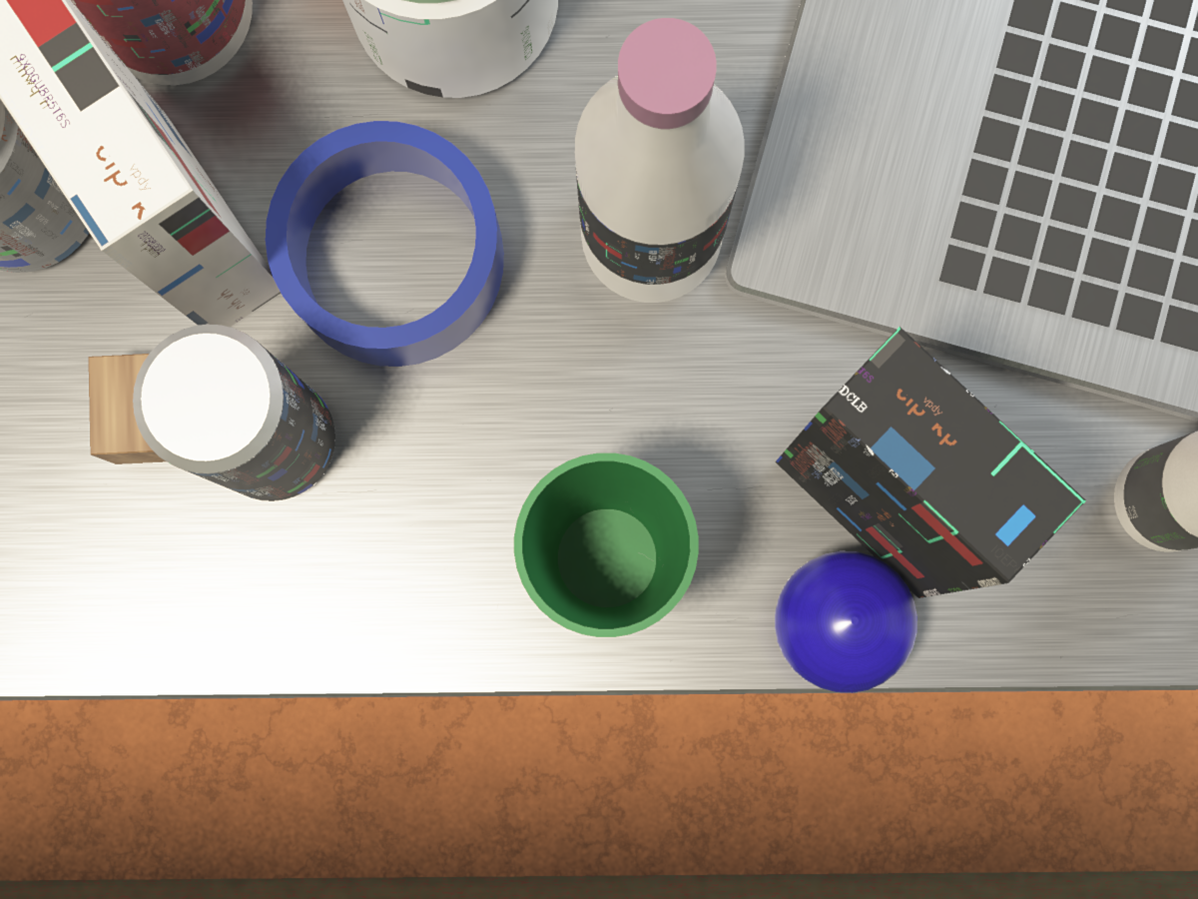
Q: how far apart the ball seen at 846,621 and the bottle seen at 658,165
(in inches)
A: 8.1 in
Q: Give the depth of the bottle seen at 658,165 relative to the camera. (in inches)
A: 24.5 in
Q: Report the depth value at the ball seen at 846,621. (in inches)
A: 28.5 in
Q: How far does the camera sit from the spot at pixel 1197,508? (in inches)
A: 27.4 in
Q: The can seen at 233,414 and the spot at pixel 1197,508: distance? (in inches)
A: 13.9 in
Q: Checking: how far is the can seen at 233,414 from my camera right now? (in inches)
A: 25.9 in
Q: How much distance separates the camera from the spot at pixel 807,888? (in inches)
A: 59.3 in
Q: how far away is the spot at pixel 286,493 from the camera in this shot
(in inches)
A: 30.2 in
